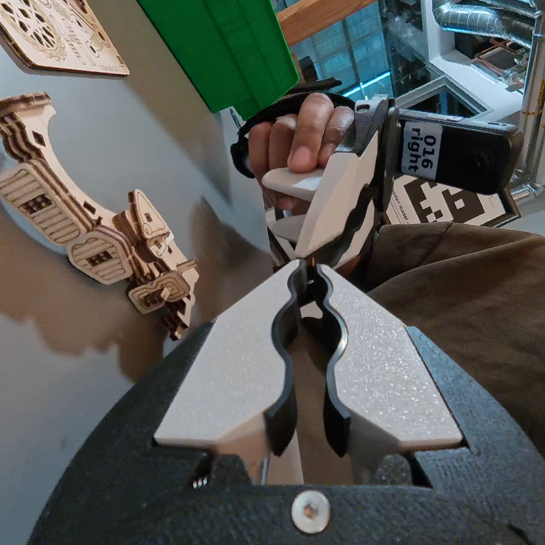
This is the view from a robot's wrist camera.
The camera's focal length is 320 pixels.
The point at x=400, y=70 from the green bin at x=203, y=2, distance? 5.850 m
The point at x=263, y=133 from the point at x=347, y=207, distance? 0.108 m
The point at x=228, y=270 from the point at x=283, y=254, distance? 0.557 m
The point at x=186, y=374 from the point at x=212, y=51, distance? 0.343 m
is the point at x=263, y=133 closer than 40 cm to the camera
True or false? True
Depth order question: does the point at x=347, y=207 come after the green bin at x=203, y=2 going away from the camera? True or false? False
